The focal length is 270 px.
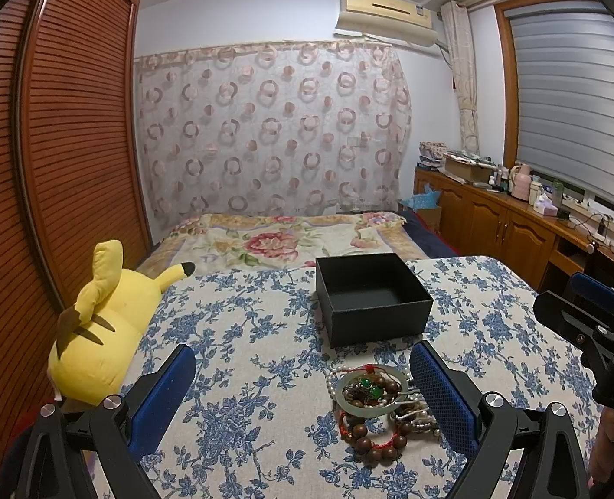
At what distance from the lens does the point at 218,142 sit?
1946 millimetres

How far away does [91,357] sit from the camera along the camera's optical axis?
355mm

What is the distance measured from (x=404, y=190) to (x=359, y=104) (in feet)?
2.890

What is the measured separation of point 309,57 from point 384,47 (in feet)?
2.186

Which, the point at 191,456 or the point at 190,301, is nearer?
the point at 191,456

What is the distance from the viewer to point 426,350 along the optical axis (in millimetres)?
96

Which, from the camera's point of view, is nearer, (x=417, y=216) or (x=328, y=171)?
(x=417, y=216)

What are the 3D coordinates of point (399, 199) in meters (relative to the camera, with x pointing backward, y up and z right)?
(-2.301, 0.465, 0.835)

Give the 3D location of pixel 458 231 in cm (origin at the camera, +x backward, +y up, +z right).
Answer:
(-172.0, 15.0, 110.6)

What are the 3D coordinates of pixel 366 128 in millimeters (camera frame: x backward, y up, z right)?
(-2050, 1020, 496)

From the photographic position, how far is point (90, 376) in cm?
33.4

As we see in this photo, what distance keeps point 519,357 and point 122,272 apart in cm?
83.7

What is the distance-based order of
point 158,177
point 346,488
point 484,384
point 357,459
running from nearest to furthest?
point 346,488 → point 357,459 → point 484,384 → point 158,177

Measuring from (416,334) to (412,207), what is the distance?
1813 mm

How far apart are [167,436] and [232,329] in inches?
6.69

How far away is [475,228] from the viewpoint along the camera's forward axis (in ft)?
5.059

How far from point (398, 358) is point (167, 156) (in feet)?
7.373

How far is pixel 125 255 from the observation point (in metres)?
0.991

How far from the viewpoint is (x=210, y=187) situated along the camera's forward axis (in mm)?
2075

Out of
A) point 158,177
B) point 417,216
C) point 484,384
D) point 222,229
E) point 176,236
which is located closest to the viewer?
point 484,384

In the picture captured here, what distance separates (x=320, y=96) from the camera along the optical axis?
6.275ft

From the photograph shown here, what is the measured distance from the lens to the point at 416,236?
1.337 metres

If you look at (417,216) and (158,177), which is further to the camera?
(158,177)
